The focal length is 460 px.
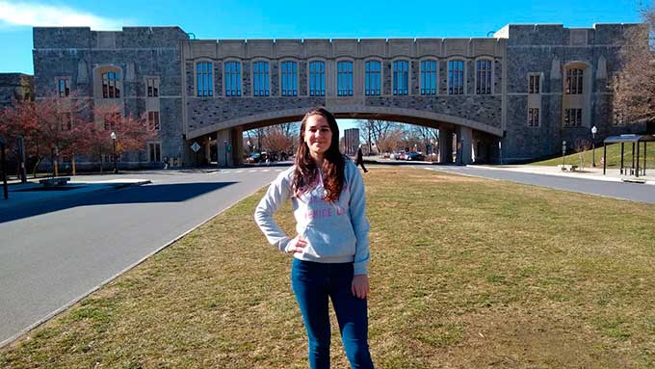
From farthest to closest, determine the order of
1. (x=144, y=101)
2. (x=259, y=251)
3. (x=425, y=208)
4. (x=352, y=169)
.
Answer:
(x=144, y=101), (x=425, y=208), (x=259, y=251), (x=352, y=169)

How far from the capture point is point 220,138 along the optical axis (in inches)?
2000

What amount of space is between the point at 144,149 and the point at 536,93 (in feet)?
142

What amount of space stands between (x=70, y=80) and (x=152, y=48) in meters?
9.26

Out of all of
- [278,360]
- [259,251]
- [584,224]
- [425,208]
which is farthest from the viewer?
[425,208]

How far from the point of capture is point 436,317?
445cm

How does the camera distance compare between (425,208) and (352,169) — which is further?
(425,208)

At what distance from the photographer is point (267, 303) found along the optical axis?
4.95m

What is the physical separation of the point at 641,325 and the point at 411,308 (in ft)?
6.71

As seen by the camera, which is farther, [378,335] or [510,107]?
[510,107]

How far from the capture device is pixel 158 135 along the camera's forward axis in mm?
49781

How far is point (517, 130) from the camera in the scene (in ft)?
165

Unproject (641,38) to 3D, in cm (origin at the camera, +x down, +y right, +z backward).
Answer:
(-1387, 2971, -4344)

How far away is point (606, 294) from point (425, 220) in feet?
17.9

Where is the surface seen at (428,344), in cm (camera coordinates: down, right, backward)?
(135, 85, -386)

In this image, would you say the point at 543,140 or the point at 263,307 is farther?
the point at 543,140

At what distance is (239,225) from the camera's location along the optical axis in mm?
10039

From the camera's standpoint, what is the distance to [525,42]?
163 ft

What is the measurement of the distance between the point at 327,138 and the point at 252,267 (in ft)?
13.5

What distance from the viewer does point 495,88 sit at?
5006cm

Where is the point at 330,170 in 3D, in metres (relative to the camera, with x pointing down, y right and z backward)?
(-0.09, 0.02, -2.76)

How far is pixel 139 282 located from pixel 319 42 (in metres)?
46.6

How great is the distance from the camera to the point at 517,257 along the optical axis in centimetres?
675
